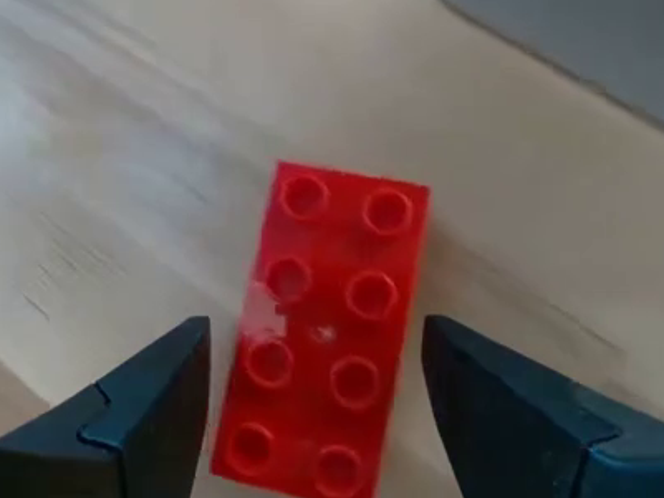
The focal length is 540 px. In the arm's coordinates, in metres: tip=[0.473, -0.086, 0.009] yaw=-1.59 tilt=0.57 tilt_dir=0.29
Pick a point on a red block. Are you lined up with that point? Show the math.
Red block: pixel (323, 339)
Going straight down, the gripper lands at: (325, 338)
Error right in the image ≈ 0.000 m
Error up in the image ≈ -0.001 m
Image right, in the arm's axes = (cos(yaw), sin(yaw)) = (cos(-1.59), sin(-1.59)) = (-0.019, -1.000)
Image up, in the arm's axes = (-sin(yaw), cos(yaw)) = (1.000, -0.019)
Move = error right × image right + error up × image up = 0.000 × (-0.019, -1.000) + (-0.001) × (1.000, -0.019) = (-0.001, 0.000) m
Target = tip + move = (0.473, -0.086) + (-0.001, 0.000) = (0.472, -0.086) m
Distance to move = √((-0.001)² + 0.000²) = 0.001 m
Lined up (within 0.02 m)? 0.001 < 0.02, so yes
